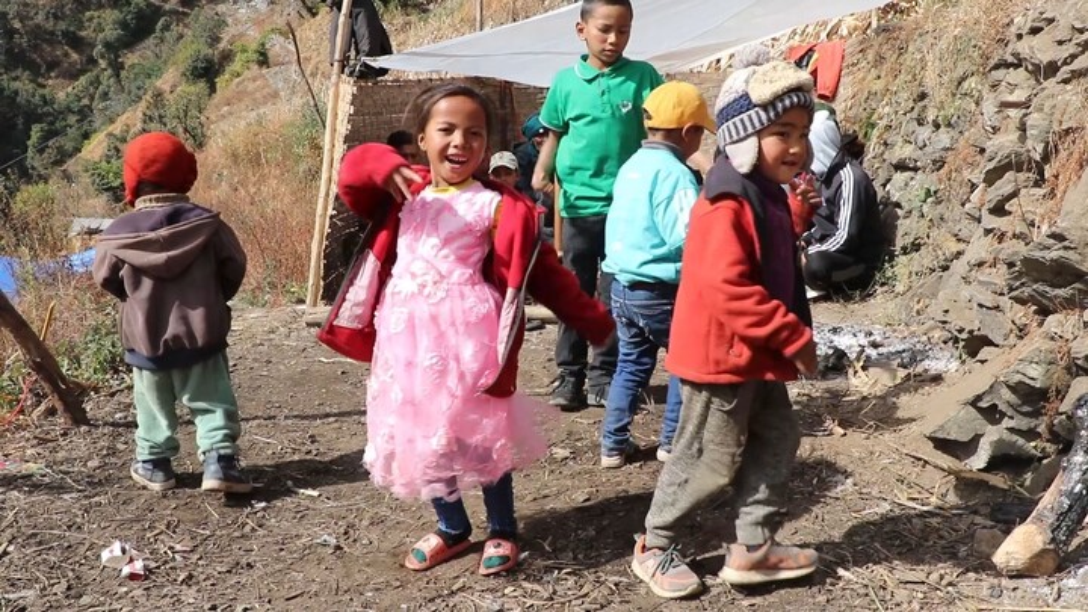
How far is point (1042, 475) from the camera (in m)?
3.846
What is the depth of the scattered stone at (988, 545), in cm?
343.8
